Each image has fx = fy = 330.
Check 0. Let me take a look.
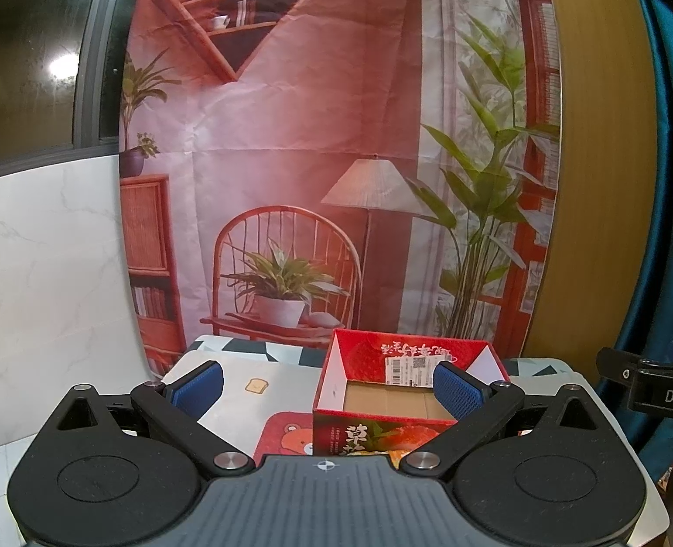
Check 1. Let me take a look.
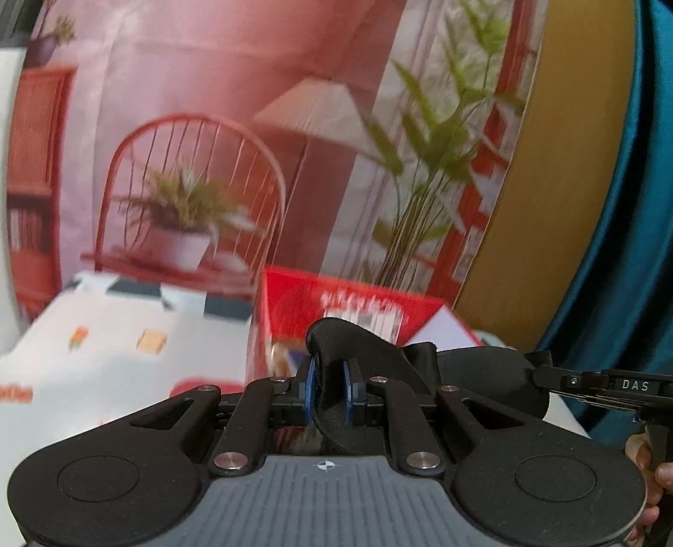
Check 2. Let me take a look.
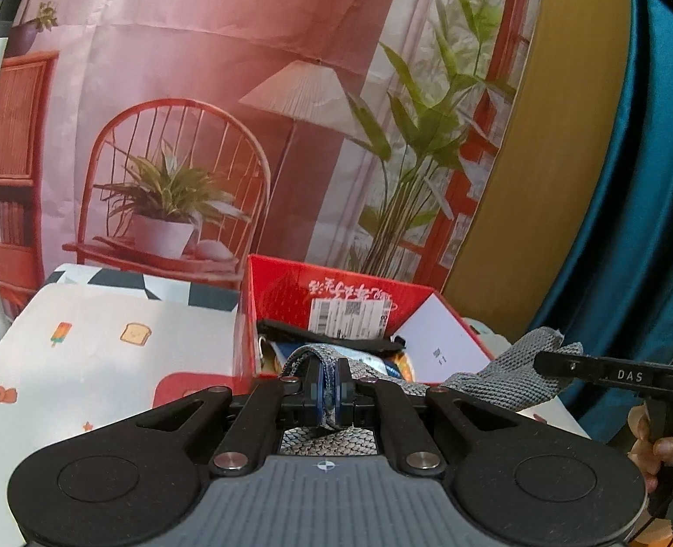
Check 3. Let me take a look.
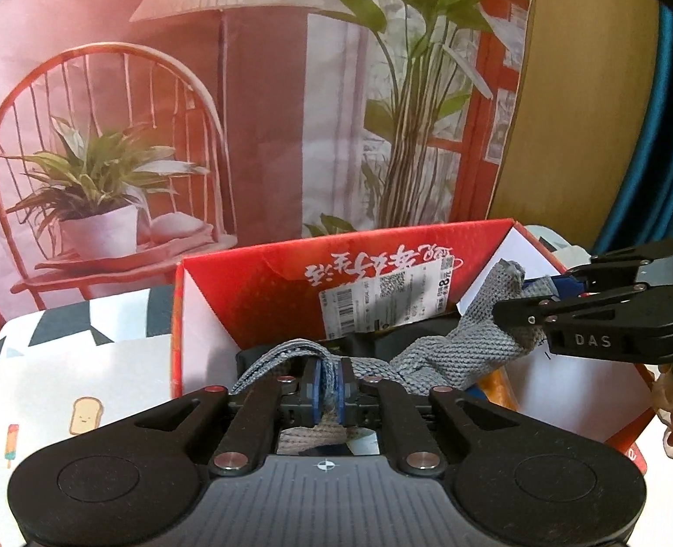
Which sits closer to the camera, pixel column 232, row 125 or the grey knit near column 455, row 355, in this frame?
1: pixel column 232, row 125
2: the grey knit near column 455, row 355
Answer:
2
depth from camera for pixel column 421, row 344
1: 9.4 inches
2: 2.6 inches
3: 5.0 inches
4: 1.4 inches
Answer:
1
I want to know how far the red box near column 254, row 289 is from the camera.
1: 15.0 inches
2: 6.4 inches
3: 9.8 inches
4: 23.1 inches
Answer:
3
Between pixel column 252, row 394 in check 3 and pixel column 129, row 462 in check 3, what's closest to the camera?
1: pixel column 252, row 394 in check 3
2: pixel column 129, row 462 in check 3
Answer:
2
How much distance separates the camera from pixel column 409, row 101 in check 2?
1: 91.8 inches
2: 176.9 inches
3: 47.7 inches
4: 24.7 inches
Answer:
4
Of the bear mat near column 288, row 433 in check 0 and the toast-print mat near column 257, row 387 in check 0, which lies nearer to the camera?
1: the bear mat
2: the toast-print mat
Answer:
1
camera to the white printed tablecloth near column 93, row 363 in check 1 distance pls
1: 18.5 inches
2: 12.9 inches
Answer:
2
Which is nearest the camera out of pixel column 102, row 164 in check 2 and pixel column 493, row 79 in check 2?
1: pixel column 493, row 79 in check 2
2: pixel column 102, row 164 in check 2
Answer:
2
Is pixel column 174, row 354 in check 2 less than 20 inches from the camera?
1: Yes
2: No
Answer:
1
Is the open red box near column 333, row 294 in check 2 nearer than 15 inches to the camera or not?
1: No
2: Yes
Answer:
1
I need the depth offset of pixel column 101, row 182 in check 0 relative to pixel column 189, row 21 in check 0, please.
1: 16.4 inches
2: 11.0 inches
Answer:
2
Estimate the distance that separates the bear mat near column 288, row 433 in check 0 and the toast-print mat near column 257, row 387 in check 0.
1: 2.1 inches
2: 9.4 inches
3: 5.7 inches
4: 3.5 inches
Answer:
3
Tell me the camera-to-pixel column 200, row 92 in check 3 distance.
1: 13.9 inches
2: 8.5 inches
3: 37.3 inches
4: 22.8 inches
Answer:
1
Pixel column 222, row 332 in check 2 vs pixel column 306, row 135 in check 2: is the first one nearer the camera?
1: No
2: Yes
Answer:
2
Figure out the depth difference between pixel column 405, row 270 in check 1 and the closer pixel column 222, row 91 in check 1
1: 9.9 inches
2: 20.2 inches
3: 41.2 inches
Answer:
1
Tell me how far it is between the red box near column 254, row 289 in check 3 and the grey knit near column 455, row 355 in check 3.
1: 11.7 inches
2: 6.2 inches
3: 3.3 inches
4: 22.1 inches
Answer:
2
